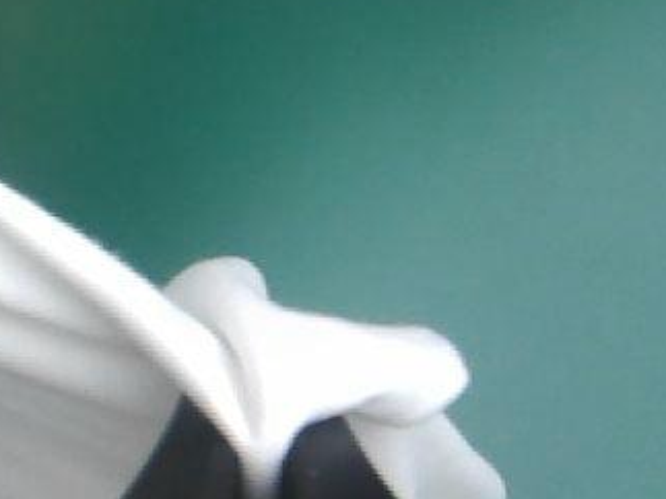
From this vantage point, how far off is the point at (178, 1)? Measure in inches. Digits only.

18.2

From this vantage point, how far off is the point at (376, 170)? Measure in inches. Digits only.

17.4

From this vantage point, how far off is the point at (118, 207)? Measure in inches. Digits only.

16.9

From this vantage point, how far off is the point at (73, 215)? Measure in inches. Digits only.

16.8

